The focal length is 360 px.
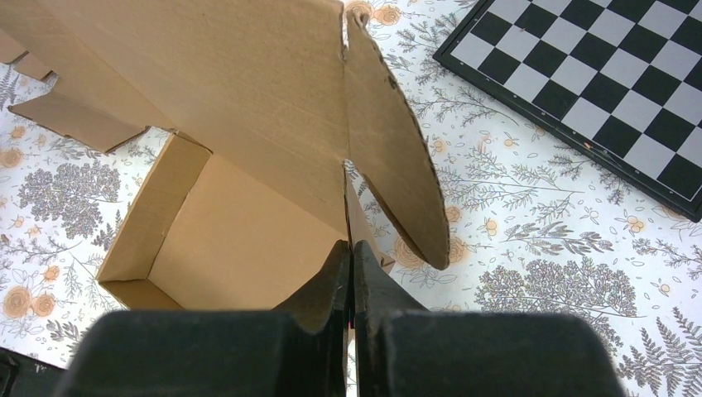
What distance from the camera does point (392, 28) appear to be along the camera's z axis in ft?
1.493

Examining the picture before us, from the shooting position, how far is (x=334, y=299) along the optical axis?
0.275 feet

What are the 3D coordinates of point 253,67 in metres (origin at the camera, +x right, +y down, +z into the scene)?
(-0.033, -0.045, 0.118)

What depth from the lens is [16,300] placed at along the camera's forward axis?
0.452m

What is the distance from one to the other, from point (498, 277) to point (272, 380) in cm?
38.7

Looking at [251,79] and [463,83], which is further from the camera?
[463,83]

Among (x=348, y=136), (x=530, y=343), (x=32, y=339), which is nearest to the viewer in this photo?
(x=530, y=343)

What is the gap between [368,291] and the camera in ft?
0.293

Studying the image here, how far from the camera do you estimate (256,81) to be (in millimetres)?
125

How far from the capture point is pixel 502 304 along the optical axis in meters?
0.371

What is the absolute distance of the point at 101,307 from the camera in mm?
434

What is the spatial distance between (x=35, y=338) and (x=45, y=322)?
2.1 cm

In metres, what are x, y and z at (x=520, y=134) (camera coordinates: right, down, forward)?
(0.188, -0.077, 0.404)

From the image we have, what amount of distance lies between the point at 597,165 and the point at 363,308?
40.9 centimetres

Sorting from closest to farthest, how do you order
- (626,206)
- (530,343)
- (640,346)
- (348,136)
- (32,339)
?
1. (530,343)
2. (348,136)
3. (640,346)
4. (626,206)
5. (32,339)

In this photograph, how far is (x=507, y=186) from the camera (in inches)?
15.53

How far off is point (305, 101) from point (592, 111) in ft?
1.248

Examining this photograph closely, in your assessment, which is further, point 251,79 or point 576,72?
point 576,72

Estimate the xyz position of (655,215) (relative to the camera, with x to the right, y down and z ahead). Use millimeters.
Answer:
(312, 13, 367)

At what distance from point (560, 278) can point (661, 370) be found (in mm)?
118

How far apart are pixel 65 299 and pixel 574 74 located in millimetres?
659

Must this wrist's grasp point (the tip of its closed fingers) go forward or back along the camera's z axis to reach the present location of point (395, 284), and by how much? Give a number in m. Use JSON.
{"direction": "back", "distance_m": 0.054}

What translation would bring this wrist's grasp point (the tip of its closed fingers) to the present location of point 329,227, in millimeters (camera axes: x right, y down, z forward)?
(-27, 8, 241)

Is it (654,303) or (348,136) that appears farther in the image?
(654,303)

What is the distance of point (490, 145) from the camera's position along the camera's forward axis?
40.7 centimetres

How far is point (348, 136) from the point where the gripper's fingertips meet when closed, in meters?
0.052

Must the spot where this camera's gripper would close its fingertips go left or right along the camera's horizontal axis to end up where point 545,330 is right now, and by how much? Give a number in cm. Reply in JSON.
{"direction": "right", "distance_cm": 1.8}
